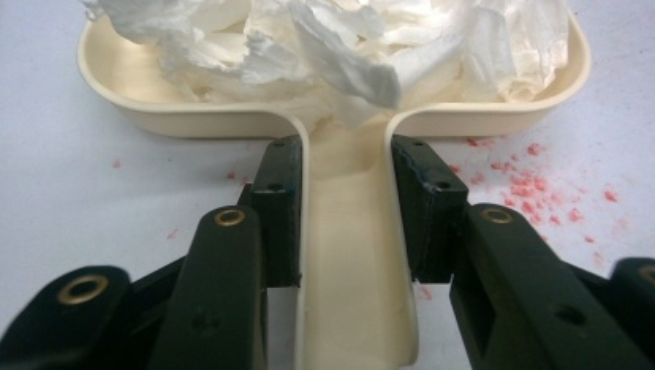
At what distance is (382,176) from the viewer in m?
0.101

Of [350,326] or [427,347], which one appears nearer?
[350,326]

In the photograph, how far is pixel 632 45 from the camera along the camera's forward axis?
158mm

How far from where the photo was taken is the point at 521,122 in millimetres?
108

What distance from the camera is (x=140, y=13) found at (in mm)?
98

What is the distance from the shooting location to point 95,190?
119 mm

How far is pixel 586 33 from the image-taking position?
159mm

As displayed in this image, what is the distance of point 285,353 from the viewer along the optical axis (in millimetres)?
102

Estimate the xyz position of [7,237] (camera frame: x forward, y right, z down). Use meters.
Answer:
(0.112, -0.105, 0.017)

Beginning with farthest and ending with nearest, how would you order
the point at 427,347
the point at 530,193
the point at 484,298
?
the point at 530,193 > the point at 427,347 > the point at 484,298

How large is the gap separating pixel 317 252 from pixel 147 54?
0.096m

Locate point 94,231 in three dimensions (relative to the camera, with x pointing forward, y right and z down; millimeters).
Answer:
(114, -78, 16)

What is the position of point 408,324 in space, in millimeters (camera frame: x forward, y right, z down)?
(83, 20, 34)

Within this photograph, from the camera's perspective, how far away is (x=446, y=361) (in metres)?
0.106

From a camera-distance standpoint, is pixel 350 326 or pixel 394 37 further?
pixel 394 37

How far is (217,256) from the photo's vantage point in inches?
2.37

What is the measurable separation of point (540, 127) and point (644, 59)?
6.9 centimetres

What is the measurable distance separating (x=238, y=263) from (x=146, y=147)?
0.088 m

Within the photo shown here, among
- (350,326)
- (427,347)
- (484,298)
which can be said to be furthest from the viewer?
(427,347)

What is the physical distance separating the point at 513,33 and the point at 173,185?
0.126 meters

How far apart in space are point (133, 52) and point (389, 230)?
0.110m

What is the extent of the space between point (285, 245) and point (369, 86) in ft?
0.172

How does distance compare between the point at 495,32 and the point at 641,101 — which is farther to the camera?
the point at 641,101
